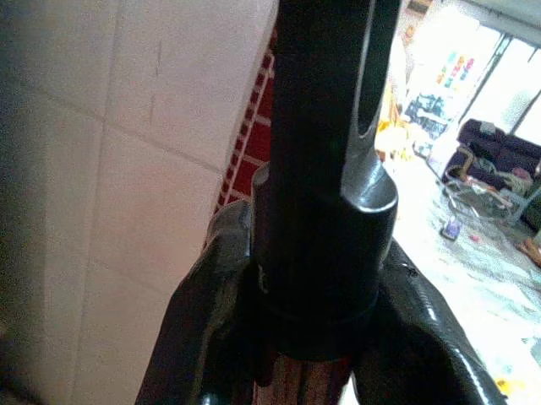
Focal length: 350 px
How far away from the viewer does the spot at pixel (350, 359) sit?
Approx. 6.8 cm
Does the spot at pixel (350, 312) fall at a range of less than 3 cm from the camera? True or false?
False
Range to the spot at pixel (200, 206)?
Approx. 48.1 cm
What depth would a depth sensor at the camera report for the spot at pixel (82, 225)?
Approx. 56.1 cm
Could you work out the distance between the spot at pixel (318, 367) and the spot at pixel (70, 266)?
Approx. 65.0 cm
